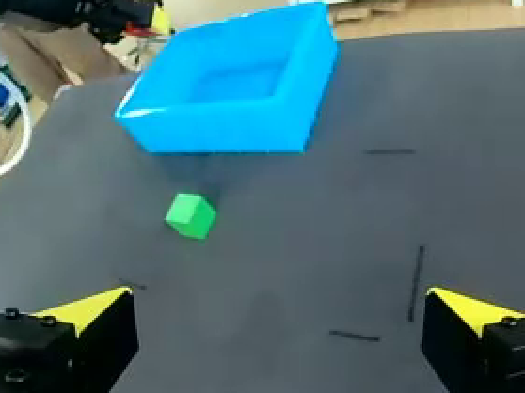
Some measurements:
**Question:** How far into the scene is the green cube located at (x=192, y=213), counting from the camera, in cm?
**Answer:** Estimated at 34.8cm.

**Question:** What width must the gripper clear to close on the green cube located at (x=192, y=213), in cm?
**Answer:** Around 4.2cm, I'd say.

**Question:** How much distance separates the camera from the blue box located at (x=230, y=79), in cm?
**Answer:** Looks like 51.9cm.

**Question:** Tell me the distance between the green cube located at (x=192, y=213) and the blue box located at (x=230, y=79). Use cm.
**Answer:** It's about 23.0cm.

